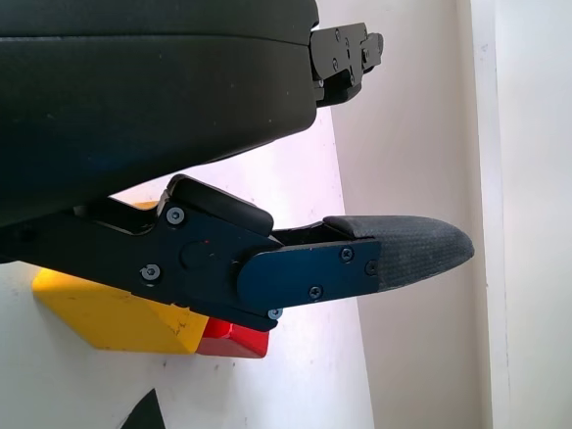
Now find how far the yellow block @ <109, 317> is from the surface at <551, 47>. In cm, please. Around 60.1 centimeters.
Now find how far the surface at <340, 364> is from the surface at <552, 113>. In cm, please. Around 44.6 centimeters.
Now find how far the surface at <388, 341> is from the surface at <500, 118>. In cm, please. Around 39.4 centimeters.
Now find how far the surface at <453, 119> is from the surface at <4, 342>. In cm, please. Around 56.2 centimeters.
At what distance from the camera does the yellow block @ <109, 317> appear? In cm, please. Around 14.7 centimeters.
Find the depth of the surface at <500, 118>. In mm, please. Around 527 millimeters.
